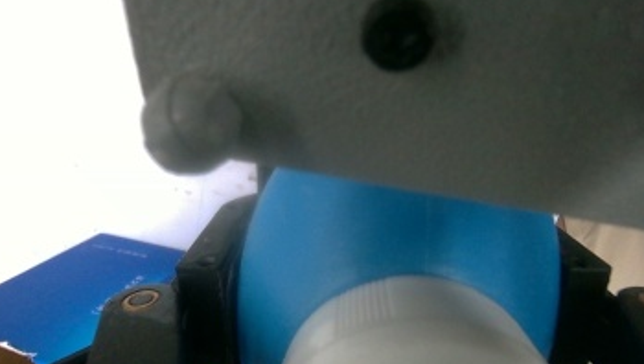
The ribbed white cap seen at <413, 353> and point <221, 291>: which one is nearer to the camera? ribbed white cap seen at <413, 353>
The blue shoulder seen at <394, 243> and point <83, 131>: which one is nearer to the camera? blue shoulder seen at <394, 243>
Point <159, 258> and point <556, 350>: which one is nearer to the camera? point <556, 350>
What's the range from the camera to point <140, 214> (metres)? 0.36
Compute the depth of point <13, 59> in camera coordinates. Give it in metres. 0.34
